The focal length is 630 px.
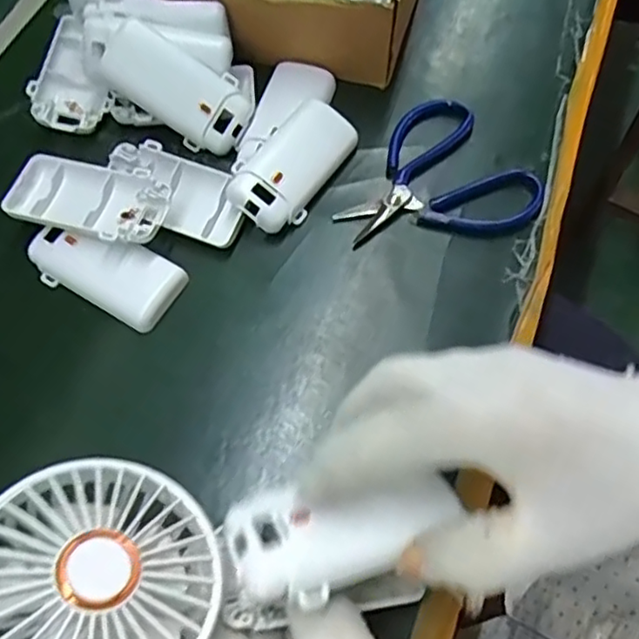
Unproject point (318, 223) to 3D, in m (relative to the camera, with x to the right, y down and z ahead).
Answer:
(-0.001, -0.060, 0.391)

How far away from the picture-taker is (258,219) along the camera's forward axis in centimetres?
37.4

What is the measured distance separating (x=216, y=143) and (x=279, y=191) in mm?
61

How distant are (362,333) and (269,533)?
5.81 inches

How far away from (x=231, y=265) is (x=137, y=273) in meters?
0.054

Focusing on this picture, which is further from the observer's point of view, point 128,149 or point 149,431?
point 128,149

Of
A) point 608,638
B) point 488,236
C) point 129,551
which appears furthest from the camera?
point 488,236

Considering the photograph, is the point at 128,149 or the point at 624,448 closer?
the point at 624,448

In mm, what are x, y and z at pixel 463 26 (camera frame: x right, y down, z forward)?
(101, -206, 443)

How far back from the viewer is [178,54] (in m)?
0.387

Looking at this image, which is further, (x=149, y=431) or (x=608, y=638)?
(x=149, y=431)

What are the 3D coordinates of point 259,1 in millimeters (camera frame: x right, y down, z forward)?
(-37, -197, 390)

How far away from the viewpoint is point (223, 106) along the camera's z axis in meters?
0.395

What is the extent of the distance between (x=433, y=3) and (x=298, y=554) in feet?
1.319

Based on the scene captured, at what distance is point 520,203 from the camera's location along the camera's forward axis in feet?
1.285

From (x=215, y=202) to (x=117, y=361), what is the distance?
113mm

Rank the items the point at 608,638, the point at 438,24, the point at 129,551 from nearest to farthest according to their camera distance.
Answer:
the point at 129,551 → the point at 608,638 → the point at 438,24

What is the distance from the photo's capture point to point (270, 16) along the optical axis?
1.307ft

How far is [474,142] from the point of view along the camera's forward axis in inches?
16.35

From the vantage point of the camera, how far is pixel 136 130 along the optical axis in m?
0.417

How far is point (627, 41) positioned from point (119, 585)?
1375mm

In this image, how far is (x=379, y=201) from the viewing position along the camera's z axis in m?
0.394

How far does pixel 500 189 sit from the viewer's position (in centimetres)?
39.5
